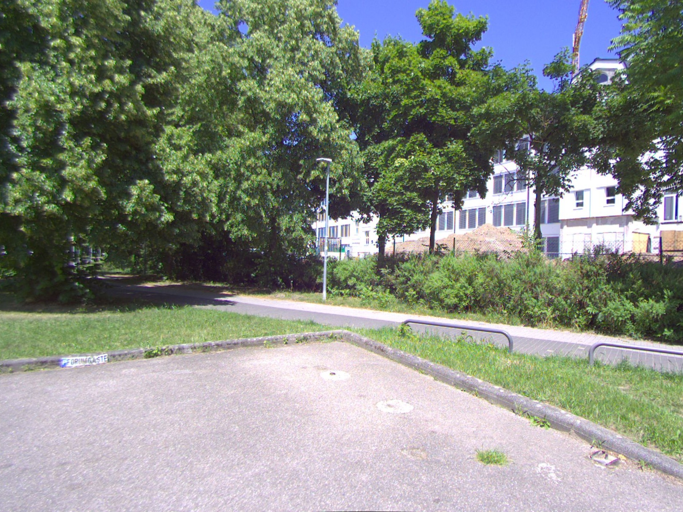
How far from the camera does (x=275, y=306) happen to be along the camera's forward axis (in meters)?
10.4

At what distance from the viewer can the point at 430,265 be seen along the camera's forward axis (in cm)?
1323

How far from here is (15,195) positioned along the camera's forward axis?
29.7ft

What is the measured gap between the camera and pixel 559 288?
963 cm

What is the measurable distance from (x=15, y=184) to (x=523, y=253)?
11519mm

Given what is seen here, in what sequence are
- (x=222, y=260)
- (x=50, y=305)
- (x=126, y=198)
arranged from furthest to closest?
(x=222, y=260) → (x=126, y=198) → (x=50, y=305)

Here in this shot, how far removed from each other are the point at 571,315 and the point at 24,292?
13831 millimetres

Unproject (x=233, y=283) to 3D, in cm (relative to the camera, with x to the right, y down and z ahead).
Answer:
(-430, 106, 1718)

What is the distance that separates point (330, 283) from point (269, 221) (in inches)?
212

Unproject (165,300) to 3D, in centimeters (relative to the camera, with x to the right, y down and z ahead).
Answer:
(-437, 107, 1077)

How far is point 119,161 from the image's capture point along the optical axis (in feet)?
35.9

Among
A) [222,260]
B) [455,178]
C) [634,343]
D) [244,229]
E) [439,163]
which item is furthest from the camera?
[222,260]

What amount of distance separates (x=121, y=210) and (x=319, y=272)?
292 inches

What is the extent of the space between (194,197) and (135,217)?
150cm

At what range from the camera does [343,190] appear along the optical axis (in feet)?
50.2

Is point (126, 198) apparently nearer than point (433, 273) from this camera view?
Yes

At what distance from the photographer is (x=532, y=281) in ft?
33.0

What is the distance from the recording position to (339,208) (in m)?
18.9

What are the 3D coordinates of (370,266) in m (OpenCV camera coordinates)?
(0.99, 0.35, 14.35)

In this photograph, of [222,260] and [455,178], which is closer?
[455,178]

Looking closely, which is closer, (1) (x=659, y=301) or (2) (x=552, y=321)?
(1) (x=659, y=301)

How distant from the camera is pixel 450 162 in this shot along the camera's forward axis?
12471 mm

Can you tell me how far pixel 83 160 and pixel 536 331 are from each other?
9868 millimetres
